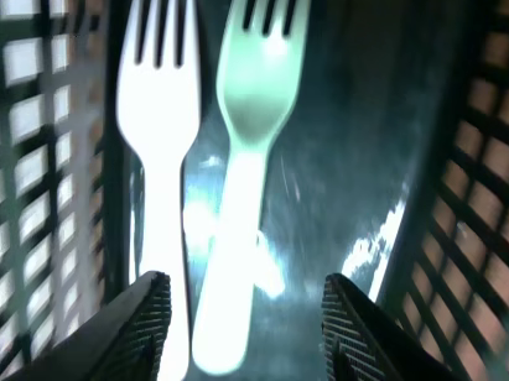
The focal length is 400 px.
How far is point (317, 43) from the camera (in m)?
0.127
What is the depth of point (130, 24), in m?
0.122
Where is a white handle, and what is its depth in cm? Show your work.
Location: (221, 330)
Opposite edges: (209, 258), (253, 264)
Size in pixels = √((253 - 209)² + (264 - 258)²) = 44 px
Physical size ≈ 1.7 cm
Distance = focal length × physical size / size in pixels = 400 × 1.7 / 44 = 15.5 cm
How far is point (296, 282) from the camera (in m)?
0.158
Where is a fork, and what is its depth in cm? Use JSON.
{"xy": [260, 66], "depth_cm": 12.2}
